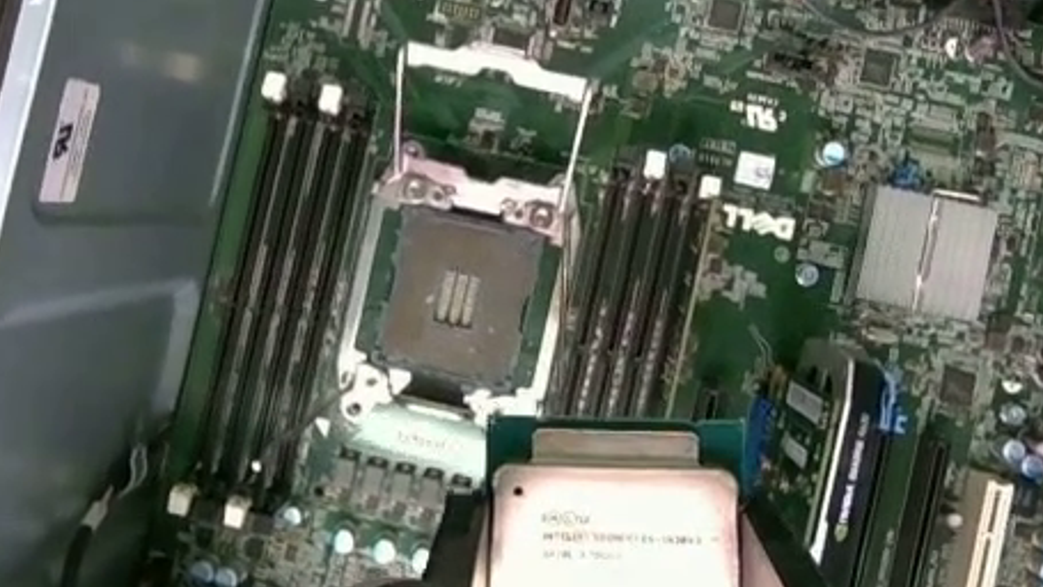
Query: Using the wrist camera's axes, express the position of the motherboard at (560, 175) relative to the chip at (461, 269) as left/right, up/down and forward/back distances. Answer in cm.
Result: 3.5 right, then 3.3 up, then 0.3 forward
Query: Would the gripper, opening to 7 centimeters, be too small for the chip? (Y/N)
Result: N
